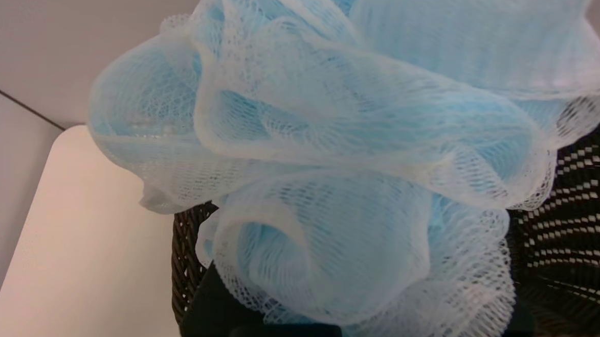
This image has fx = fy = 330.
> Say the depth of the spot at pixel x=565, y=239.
The spot at pixel x=565, y=239 sits 23.8 centimetres from the camera.
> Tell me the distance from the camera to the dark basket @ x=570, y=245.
The camera's distance to the dark basket @ x=570, y=245 comes out to 23.4 centimetres.
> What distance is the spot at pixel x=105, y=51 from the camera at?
From the lens, the spot at pixel x=105, y=51 is about 27.3 centimetres away.
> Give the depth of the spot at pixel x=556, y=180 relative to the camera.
The spot at pixel x=556, y=180 appears at a camera distance of 25.0 centimetres.
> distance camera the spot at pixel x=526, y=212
In this image, the depth of the spot at pixel x=526, y=212 is roughly 27.6 centimetres.
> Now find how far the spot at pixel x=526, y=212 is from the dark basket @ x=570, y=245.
A string stretched from the dark basket @ x=570, y=245 to the spot at pixel x=526, y=212 would measure 4.7 centimetres.
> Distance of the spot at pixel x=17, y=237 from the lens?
Relative to the camera, the spot at pixel x=17, y=237 sits at a depth of 35.0 centimetres.
